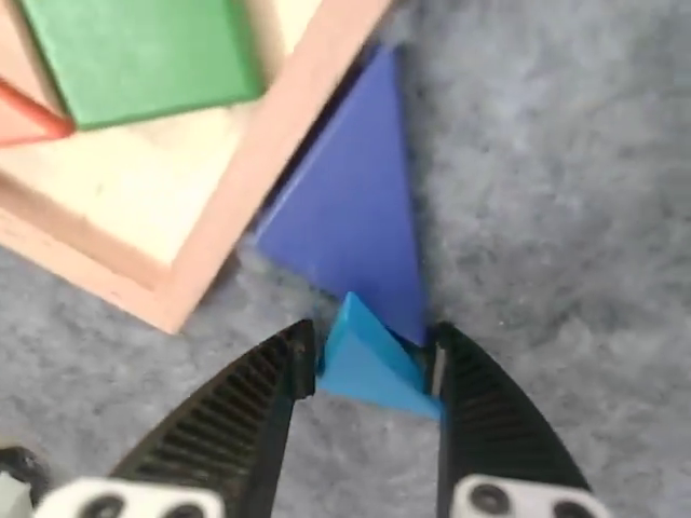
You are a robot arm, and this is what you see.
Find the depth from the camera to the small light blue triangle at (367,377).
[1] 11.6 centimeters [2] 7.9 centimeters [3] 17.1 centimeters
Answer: 1
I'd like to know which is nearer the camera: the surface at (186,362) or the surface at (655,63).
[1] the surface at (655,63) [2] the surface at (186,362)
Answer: 1
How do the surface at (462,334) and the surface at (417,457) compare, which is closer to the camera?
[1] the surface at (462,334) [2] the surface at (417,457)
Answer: 1
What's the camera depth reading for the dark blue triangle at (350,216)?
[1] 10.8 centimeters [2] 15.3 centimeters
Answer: 1
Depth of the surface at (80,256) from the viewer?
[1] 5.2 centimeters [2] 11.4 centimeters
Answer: 2
